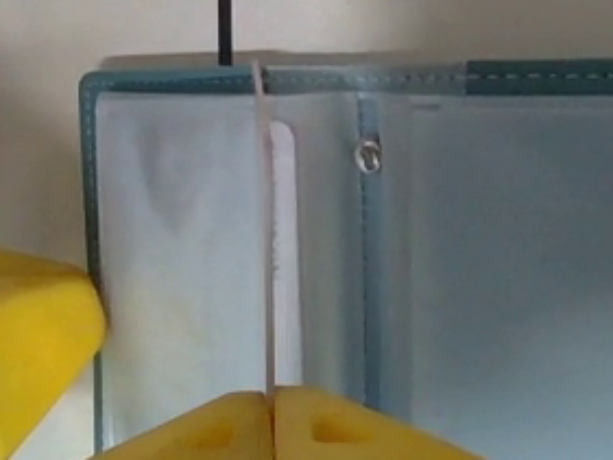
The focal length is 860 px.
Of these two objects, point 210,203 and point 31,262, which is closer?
point 210,203

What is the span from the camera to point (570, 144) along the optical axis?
125 millimetres

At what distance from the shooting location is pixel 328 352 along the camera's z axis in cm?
15.2

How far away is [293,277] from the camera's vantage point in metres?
0.15

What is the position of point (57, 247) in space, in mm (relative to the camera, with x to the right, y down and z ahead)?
(-65, 4, 223)

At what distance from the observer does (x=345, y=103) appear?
0.15 meters

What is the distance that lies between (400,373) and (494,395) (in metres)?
0.02

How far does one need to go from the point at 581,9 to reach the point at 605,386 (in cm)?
5.4

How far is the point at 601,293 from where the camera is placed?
12.5 centimetres

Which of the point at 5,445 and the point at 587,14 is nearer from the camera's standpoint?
the point at 587,14

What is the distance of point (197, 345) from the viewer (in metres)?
0.17

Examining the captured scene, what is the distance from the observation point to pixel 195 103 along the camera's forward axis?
16.7 cm

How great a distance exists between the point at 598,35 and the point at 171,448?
0.09m

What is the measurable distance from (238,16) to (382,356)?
0.07 m

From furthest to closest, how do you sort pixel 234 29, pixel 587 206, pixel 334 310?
pixel 234 29 > pixel 334 310 > pixel 587 206

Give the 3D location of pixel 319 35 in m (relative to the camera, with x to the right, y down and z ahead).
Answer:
(0.002, -0.036, 0.159)

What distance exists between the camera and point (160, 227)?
0.17m
